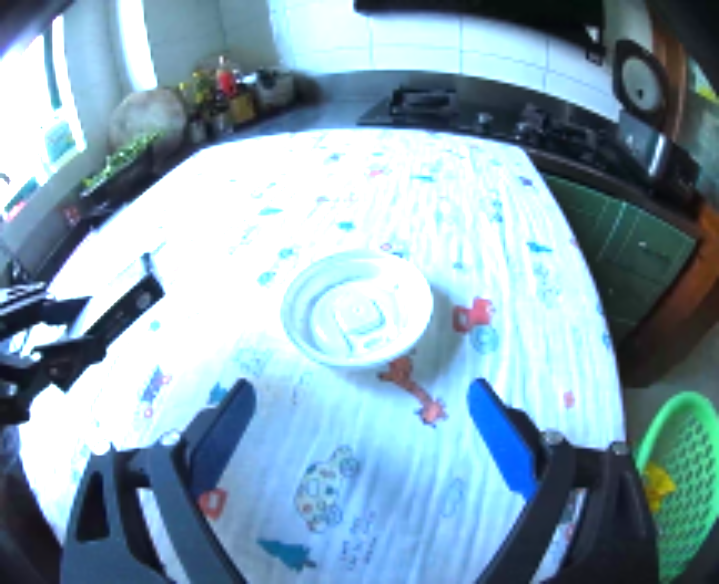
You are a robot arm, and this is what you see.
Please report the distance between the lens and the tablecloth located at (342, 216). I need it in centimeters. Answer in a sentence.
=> From where the picture was taken, the tablecloth located at (342, 216) is about 27 cm away.
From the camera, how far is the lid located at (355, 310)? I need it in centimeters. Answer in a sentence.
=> From the lens, the lid located at (355, 310) is about 18 cm away.
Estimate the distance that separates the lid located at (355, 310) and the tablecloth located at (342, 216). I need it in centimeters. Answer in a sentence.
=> Measured point to point, the lid located at (355, 310) and the tablecloth located at (342, 216) are 13 cm apart.
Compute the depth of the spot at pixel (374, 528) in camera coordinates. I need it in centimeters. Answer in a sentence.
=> The spot at pixel (374, 528) sits 10 cm from the camera.
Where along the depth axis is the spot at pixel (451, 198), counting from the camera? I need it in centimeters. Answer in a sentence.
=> Measured from the camera, the spot at pixel (451, 198) is 28 cm away.
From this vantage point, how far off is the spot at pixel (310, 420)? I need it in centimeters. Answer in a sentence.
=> The camera depth at the spot at pixel (310, 420) is 15 cm.
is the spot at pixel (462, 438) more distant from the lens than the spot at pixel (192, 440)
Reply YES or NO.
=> YES
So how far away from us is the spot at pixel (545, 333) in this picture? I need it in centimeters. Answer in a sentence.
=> Seen from the camera, the spot at pixel (545, 333) lies at a depth of 16 cm.
